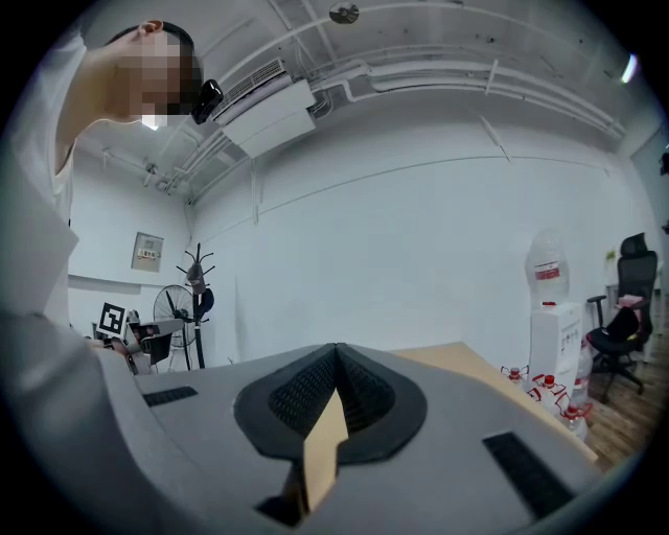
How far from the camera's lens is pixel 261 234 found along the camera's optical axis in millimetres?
1581

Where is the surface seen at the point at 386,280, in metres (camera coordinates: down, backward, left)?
(0.115, -1.091, -0.355)

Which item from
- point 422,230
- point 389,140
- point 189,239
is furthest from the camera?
point 189,239

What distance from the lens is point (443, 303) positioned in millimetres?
933

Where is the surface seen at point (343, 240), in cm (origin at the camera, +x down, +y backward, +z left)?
(-19.0, -125.0, -5.6)

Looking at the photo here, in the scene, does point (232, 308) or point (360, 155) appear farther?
point (232, 308)

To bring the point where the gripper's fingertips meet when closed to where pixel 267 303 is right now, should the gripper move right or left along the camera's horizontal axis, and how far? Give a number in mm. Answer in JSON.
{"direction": "left", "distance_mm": 659}

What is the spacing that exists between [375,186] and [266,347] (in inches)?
70.51

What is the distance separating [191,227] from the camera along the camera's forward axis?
89.98 inches

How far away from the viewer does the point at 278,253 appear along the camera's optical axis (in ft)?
4.79

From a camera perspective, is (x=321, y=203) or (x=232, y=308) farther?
(x=232, y=308)

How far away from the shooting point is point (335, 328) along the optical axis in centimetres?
116.1

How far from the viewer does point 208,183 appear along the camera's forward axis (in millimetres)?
2130

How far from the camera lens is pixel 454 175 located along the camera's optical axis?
101.6 cm

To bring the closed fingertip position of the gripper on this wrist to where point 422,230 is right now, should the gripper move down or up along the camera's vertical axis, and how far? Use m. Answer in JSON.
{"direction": "up", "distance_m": 0.302}

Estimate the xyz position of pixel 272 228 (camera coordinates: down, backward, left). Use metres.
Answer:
(-0.374, -1.541, 0.661)

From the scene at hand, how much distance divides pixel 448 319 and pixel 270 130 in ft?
7.68

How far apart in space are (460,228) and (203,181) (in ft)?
11.88

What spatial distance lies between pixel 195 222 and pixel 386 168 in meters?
3.19

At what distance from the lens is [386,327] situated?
103.8 centimetres

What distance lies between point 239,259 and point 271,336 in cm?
93.8

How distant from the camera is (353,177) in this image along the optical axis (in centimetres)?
131.7

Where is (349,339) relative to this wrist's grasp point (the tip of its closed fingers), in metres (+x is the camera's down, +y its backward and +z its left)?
(0.505, -1.004, -0.106)

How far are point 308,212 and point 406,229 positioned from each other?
86.2cm

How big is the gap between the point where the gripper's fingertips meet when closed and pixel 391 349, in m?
1.12

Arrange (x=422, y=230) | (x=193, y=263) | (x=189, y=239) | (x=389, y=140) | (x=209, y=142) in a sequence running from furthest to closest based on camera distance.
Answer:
1. (x=189, y=239)
2. (x=209, y=142)
3. (x=389, y=140)
4. (x=193, y=263)
5. (x=422, y=230)
